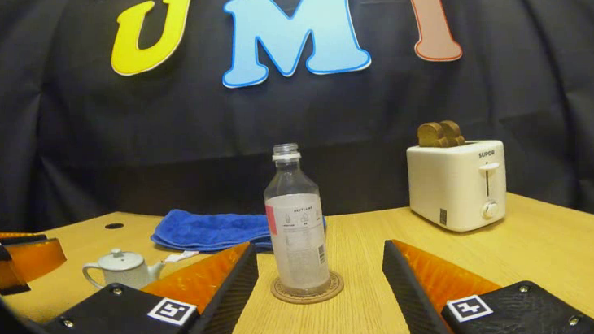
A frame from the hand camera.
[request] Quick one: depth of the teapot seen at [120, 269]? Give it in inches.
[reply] That's 8.2 in.
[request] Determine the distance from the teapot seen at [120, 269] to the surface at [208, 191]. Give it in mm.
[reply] About 438 mm, straight-line.
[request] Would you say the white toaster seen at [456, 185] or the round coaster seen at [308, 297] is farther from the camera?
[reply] The more distant is the white toaster.
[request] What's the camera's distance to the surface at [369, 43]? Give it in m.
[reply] Close to 0.544 m.
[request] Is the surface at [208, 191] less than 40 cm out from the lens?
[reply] No
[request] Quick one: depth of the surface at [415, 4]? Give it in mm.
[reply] Maybe 513 mm.
